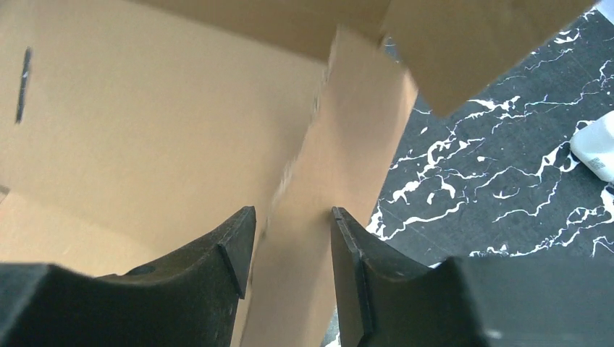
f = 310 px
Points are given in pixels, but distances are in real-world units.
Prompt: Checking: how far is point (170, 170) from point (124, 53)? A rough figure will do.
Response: Point (170, 170) and point (124, 53) are 0.09 metres apart.

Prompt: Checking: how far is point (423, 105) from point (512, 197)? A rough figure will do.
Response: Point (423, 105) and point (512, 197) are 0.12 metres apart.

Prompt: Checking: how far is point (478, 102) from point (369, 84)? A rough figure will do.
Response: Point (478, 102) and point (369, 84) are 0.24 metres apart.

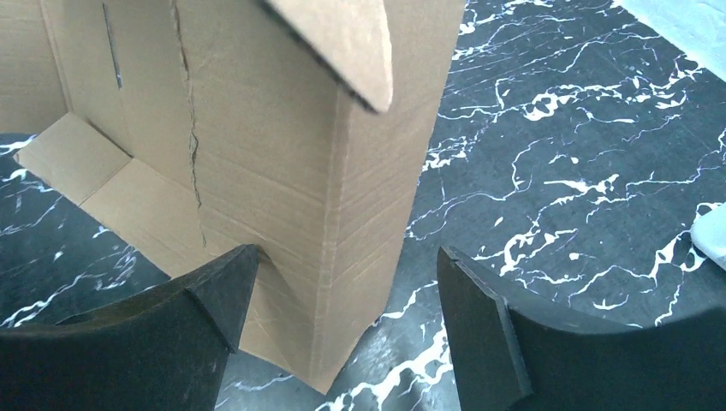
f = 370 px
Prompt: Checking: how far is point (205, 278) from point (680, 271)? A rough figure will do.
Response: Point (205, 278) and point (680, 271) are 0.32 metres apart.

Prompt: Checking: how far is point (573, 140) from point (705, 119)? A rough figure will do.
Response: Point (573, 140) and point (705, 119) are 0.13 metres apart.

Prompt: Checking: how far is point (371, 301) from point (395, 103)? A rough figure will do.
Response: Point (371, 301) and point (395, 103) are 0.11 metres apart.

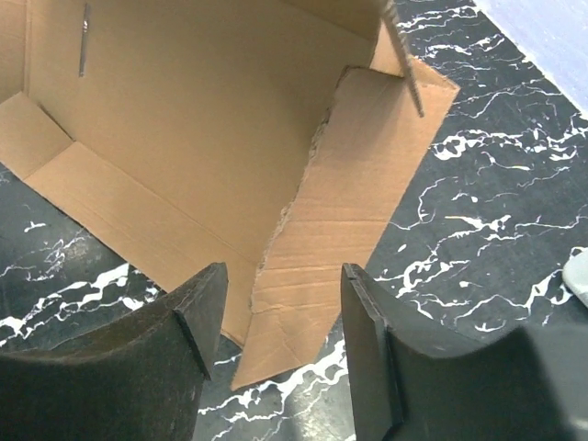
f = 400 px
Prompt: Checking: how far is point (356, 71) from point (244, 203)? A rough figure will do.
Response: Point (356, 71) and point (244, 203) are 0.18 metres apart.

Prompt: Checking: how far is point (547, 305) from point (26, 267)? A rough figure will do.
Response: Point (547, 305) and point (26, 267) are 0.43 metres apart.

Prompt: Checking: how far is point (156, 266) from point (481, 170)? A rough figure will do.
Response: Point (156, 266) and point (481, 170) are 0.32 metres apart.

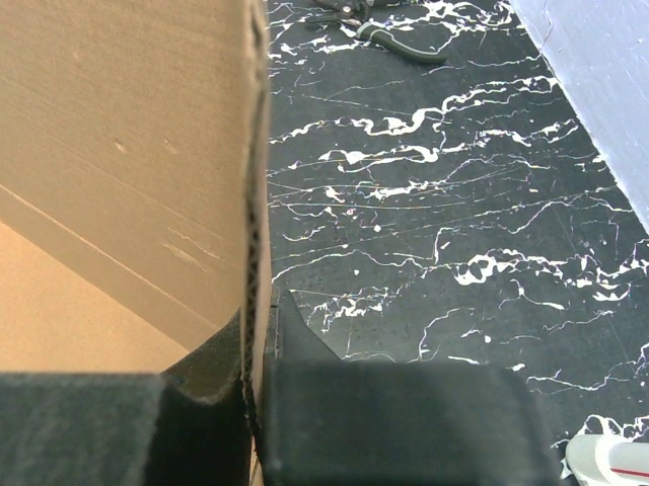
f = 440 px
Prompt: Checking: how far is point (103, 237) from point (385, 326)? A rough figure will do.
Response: Point (103, 237) and point (385, 326) are 0.25 metres apart.

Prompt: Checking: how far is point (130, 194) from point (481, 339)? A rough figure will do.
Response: Point (130, 194) and point (481, 339) are 0.32 metres apart.

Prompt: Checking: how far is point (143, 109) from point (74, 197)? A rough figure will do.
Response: Point (143, 109) and point (74, 197) are 0.11 metres apart.

